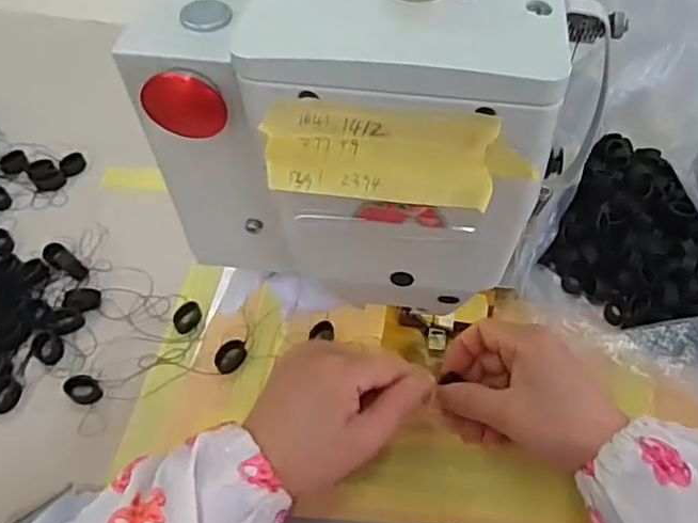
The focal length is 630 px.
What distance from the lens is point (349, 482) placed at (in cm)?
37.4

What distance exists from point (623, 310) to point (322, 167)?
0.925ft

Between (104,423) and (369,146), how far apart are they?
0.274 metres

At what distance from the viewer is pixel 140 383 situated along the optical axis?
42.3 cm

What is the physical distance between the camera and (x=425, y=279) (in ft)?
0.945

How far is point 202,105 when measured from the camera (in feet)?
0.743

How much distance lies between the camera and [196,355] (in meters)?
0.430

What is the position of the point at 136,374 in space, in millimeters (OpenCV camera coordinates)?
(-129, 69, 426)

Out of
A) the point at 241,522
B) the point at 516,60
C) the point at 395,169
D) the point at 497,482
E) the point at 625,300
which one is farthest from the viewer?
the point at 625,300

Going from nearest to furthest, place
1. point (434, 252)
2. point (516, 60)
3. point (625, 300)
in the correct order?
1. point (516, 60)
2. point (434, 252)
3. point (625, 300)

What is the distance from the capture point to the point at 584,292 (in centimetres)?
43.2

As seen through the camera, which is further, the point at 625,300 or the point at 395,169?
the point at 625,300

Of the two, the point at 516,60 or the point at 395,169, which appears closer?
the point at 516,60

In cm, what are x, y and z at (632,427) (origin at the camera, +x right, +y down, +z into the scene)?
(14.6, 8.5, 30.8)

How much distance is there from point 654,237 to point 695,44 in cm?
14.1

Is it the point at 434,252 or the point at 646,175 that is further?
the point at 646,175

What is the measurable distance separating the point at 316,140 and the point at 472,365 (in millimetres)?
210

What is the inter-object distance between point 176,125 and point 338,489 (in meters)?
0.234

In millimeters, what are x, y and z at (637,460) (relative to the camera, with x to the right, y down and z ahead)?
(142, 97, 294)

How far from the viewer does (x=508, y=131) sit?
8.07 inches

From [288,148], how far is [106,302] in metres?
0.276

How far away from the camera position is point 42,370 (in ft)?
1.411

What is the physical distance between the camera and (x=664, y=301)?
15.69 inches
